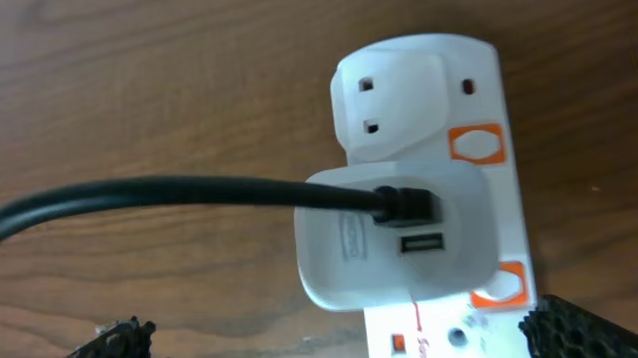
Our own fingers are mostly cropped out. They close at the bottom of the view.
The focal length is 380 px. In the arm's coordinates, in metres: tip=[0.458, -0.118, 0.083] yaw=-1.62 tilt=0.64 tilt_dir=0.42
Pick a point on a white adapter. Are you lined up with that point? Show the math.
White adapter: at (369, 264)
Going straight down, the gripper lands at: (376, 310)
Gap right in the image ~ 0.005 m
Gap up in the image ~ 0.019 m
Image right, in the arm's axes = (cos(yaw), sin(yaw)) = (cos(-1.62), sin(-1.62)) = (-0.049, -0.999)
Image up, in the arm's axes = (-sin(yaw), cos(yaw)) = (0.999, -0.049)
Move = gap right * image right + gap up * image up = 0.005 * (-0.049, -0.999) + 0.019 * (0.999, -0.049) = (0.019, -0.006) m
Goal = tip + move = (0.458, -0.118) + (0.019, -0.006) = (0.477, -0.124) m
Length of the move = sqrt(0.019**2 + (-0.006)**2) = 0.01992 m
Lined up (within 0.02 m)? 0.01992 < 0.02, so yes
